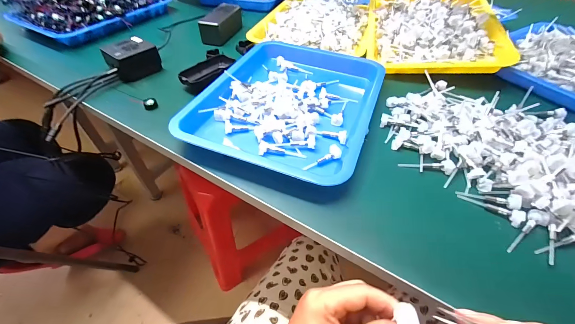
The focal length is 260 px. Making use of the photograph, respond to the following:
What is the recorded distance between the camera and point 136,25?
0.692m

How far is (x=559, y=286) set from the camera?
26.9 centimetres

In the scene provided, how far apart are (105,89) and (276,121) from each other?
1.100 feet

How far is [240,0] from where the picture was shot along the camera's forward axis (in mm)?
785

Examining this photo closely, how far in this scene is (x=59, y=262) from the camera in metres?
0.908

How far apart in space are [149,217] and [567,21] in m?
1.550

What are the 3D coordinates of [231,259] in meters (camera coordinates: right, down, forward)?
(-0.179, 0.313, 0.845)

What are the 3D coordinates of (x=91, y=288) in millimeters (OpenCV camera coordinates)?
(-725, 469, 974)

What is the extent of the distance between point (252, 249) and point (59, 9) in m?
0.800

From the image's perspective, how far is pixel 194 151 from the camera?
40.5 centimetres

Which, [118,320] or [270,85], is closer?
[270,85]

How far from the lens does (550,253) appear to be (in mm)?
276

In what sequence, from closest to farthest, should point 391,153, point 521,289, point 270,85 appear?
1. point 521,289
2. point 391,153
3. point 270,85

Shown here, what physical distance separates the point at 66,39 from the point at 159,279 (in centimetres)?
101.8

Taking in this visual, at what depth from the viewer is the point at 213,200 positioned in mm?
678

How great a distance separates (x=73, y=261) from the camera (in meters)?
0.939

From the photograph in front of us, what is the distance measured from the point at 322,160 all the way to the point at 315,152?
2.1 cm

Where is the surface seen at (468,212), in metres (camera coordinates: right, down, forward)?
(0.220, 0.061, 0.320)

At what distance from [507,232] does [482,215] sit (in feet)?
0.093

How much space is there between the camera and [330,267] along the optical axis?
0.545 m

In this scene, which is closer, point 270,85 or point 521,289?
point 521,289

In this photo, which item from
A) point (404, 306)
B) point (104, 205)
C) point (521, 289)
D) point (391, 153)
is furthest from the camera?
point (104, 205)

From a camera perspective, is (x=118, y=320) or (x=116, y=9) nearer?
(x=116, y=9)
